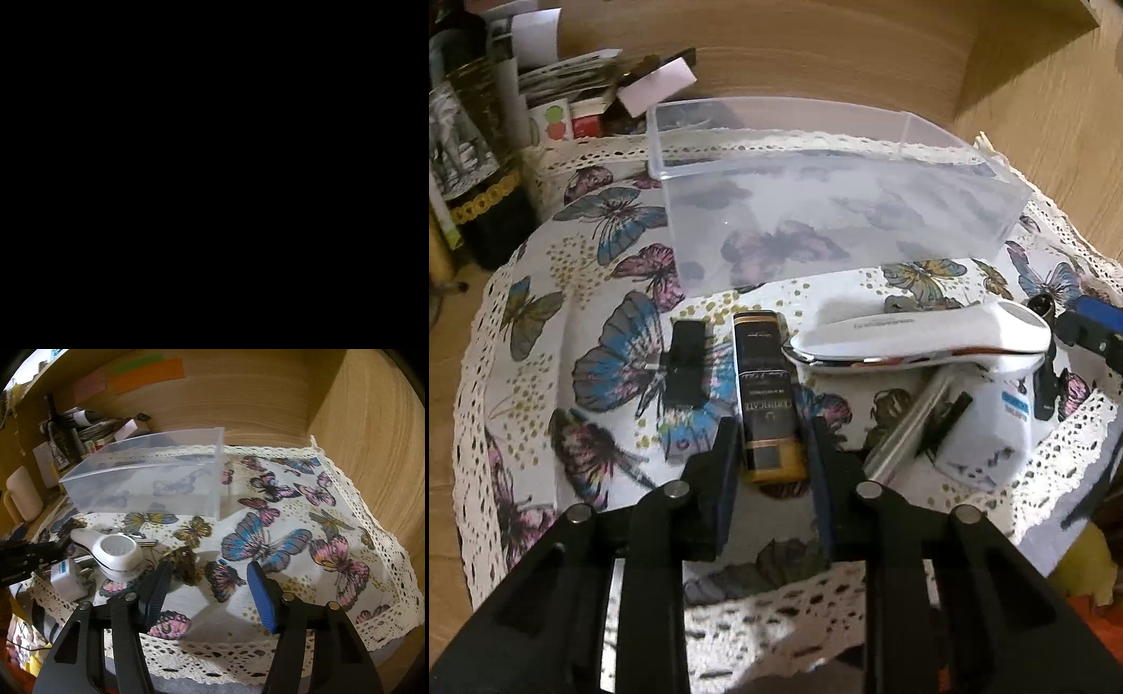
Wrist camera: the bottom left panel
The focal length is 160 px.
### What's the camera depth reading for point column 96, row 472? Round it.
17 cm

### What is the distance between the cloth at pixel column 332, row 534 and point column 209, row 566, measured point to point? Round it.
14 cm

### What's the depth to the cloth at pixel column 332, row 534? Round it.
14 cm

### What's the distance from my viewpoint to point column 327, row 594? Round it.
11 cm

### Looking at this photo, would you say point column 278, row 498 is nearer to the camera than point column 209, row 566?
no

